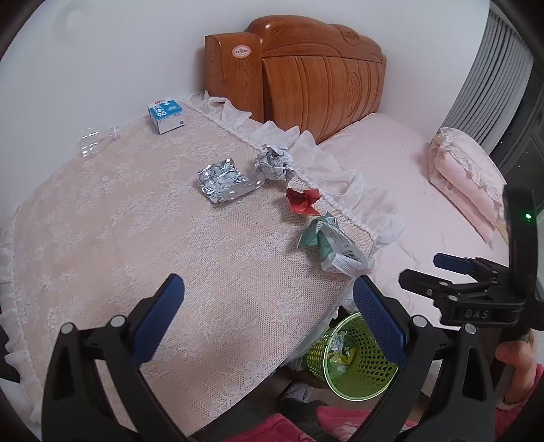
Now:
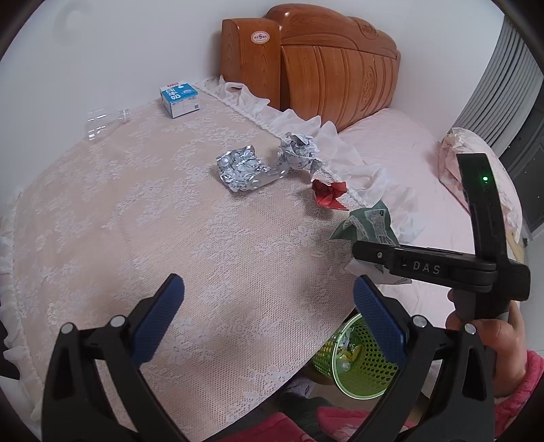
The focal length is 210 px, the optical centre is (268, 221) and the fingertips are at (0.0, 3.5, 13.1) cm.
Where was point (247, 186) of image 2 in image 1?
[224, 197]
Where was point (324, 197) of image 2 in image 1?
[299, 204]
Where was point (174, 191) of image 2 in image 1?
[161, 203]
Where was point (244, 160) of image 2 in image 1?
[225, 173]
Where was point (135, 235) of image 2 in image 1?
[126, 244]
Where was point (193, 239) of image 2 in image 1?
[177, 247]
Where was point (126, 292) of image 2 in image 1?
[118, 296]
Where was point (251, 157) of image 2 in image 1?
[231, 170]
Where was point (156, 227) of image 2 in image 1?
[144, 237]
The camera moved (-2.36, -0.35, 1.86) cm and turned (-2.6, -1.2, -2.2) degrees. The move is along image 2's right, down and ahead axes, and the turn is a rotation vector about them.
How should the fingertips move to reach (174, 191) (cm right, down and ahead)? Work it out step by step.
Same point in image 1: (161, 203)
Lens distortion: small
With the camera's turn undone = (161, 203) rotated by (2.6, 1.2, 2.2) degrees = (167, 190)
Shift in x = 167 − 174 = -7 px, too small to triangulate
Depth by eye ≈ 26.4 cm
Right of the camera ≈ -12.9 cm
Down from the camera ≈ -4.1 cm
Offset = (right, down, depth) − fingertips = (-12.9, -4.1, 26.4) − (0.0, 3.5, 13.1) = (-12.9, -7.6, 13.3) cm
Is that point where the fingertips would close? no
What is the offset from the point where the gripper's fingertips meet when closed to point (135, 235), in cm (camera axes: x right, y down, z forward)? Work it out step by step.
Same point in image 1: (126, 244)
Lens distortion: too large to triangulate
Depth by eye ≈ 22.4 cm
Right of the camera ≈ -16.7 cm
Down from the camera ≈ 1.7 cm
Offset = (right, down, depth) − fingertips = (-16.7, 1.7, 22.4) − (0.0, 3.5, 13.1) = (-16.7, -1.8, 9.3) cm
Is that point where the fingertips would close? no
